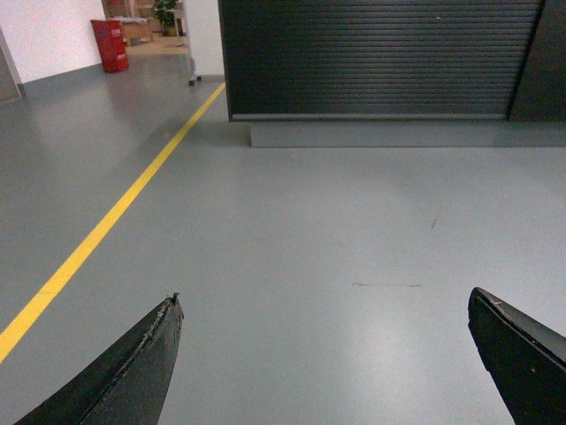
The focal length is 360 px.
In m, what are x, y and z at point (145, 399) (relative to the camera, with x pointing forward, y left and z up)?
(0.080, 0.033, -0.041)

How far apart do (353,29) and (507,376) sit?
64.14 inches

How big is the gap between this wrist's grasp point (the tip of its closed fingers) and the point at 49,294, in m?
1.072

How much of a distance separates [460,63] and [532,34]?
1.003 feet

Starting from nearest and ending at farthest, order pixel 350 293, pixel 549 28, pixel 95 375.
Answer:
pixel 95 375 < pixel 350 293 < pixel 549 28

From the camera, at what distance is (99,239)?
1.144 metres

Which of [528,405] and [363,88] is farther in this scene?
[363,88]

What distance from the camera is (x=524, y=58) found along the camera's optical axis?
154.2 centimetres

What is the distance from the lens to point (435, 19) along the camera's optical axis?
57.08 inches

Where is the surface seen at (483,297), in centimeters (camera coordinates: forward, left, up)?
(9.2, -5.0, -2.0)

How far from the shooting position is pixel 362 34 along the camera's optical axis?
147.8 centimetres

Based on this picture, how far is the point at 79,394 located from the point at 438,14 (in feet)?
5.735

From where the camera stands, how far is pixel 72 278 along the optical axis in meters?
0.985

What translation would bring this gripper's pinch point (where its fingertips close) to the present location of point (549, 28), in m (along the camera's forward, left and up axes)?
(1.376, -1.063, 0.822)

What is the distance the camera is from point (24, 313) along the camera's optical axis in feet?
2.873

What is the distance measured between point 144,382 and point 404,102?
1.727 metres

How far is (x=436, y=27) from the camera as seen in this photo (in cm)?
146.3

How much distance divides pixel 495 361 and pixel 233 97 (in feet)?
5.478

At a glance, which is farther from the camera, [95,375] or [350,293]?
[350,293]

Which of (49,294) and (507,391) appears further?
(49,294)

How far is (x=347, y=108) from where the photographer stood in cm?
163.0

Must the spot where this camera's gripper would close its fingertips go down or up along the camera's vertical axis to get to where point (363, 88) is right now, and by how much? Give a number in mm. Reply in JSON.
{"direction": "up", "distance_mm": 611}

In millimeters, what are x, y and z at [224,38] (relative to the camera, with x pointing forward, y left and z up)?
(1494, 286, 769)

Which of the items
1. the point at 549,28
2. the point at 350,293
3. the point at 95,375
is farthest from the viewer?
the point at 549,28

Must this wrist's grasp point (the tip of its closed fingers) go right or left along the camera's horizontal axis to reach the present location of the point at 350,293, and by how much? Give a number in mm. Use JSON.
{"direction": "right", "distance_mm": 144}

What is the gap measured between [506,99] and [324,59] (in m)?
0.855

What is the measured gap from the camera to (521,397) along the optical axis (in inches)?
3.15
